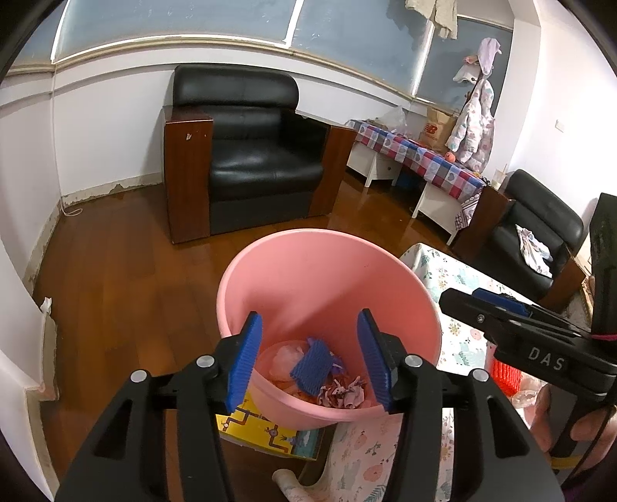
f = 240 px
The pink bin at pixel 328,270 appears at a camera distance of 12.6 inches.
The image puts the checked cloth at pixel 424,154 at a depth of 56.8 inches.
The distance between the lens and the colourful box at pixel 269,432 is 11.3 inches.
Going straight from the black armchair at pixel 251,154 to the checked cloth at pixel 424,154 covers 46.9 inches.
